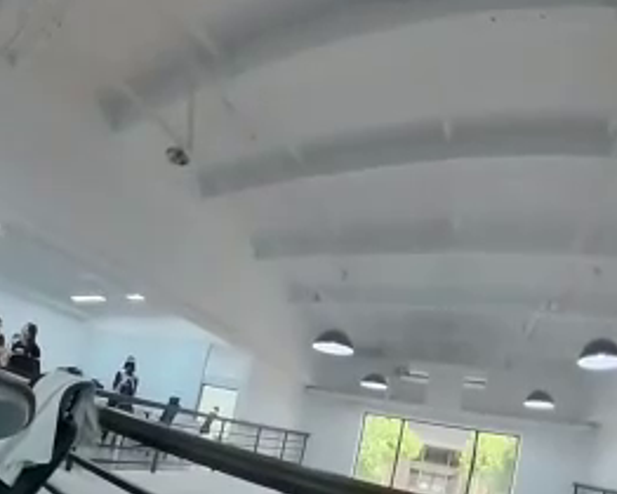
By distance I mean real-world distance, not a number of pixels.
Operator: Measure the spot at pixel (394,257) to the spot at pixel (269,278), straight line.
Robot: 2.05 m
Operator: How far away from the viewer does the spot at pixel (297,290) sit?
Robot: 5.94 m
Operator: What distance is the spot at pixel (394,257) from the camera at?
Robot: 5.02 m
